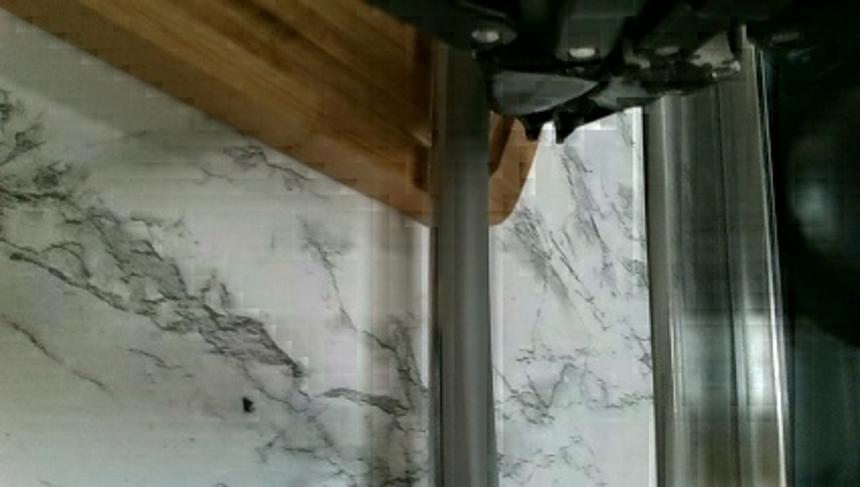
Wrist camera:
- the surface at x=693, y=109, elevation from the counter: 2.4 centimeters
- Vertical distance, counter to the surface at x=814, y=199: 6.8 centimeters
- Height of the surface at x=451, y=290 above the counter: 3.7 centimeters
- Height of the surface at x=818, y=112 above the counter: 7.2 centimeters
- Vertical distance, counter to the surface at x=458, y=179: 3.7 centimeters
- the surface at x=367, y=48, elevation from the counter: 2.0 centimeters
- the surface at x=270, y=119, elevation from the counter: 1.5 centimeters
